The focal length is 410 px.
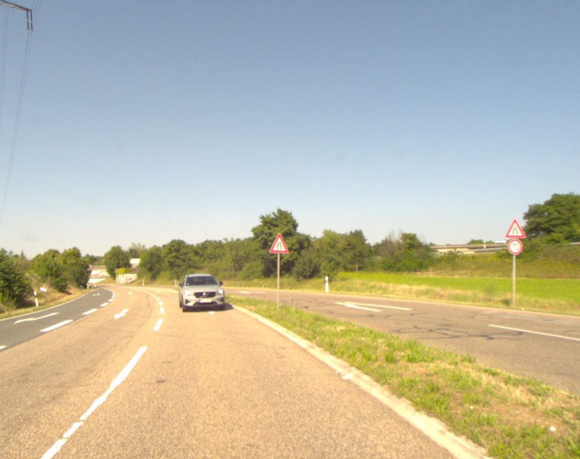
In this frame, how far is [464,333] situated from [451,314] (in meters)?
4.53

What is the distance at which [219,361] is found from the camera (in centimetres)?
747

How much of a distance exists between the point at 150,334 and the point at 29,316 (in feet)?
35.7

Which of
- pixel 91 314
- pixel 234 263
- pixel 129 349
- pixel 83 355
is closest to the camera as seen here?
pixel 83 355

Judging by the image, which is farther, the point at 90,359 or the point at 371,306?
the point at 371,306

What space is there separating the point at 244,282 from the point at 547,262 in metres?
37.0

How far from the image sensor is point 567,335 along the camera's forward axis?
10183 millimetres

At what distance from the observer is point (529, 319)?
13263 millimetres

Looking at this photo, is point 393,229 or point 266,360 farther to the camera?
point 393,229

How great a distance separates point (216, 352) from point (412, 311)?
10024mm

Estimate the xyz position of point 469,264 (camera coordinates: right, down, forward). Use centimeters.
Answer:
(2458, 527, 6163)

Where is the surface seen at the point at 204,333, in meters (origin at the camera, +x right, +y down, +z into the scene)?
(-2.47, 2.93, 11.10)

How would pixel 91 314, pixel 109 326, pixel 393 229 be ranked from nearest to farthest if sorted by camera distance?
pixel 109 326
pixel 91 314
pixel 393 229

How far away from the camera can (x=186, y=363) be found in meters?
7.30

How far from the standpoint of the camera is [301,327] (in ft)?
36.1

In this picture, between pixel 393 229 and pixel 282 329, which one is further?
pixel 393 229

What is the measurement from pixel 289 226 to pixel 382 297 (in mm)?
25905

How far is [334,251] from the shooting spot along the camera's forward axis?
37.2 metres

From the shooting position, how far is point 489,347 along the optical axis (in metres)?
8.80

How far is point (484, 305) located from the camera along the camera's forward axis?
59.3 ft

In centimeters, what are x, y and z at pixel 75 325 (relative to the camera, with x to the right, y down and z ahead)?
(-788, 345, 1368)

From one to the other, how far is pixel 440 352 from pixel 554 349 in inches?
87.2

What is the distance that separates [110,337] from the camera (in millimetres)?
10452
